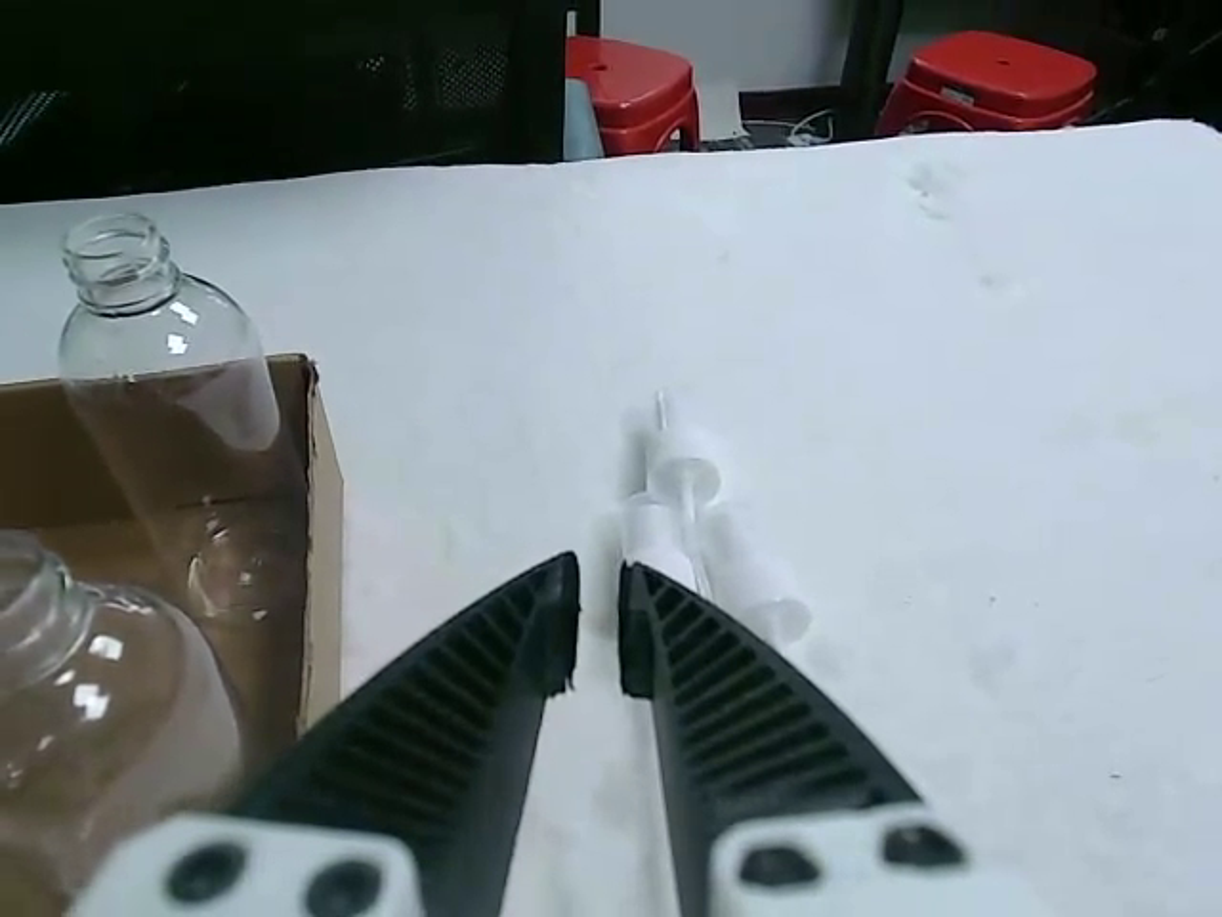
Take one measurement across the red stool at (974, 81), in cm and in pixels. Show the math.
Physical size ≈ 35.4 cm
Edges: (896, 85), (1094, 77)
Apparent size = √((1094 − 896)² + (85 − 77)²) = 198 px
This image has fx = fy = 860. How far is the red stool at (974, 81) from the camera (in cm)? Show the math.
Distance = focal length × physical size / apparent size = 860 × 35.4 / 198 = 153.8 cm
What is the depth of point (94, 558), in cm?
26.5
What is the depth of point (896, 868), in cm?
7.4
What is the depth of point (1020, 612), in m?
0.27
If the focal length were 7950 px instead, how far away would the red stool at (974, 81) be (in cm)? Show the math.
Distance = focal length × physical size / apparent size = 7950 × 35.4 / 198 = 1421.4 cm
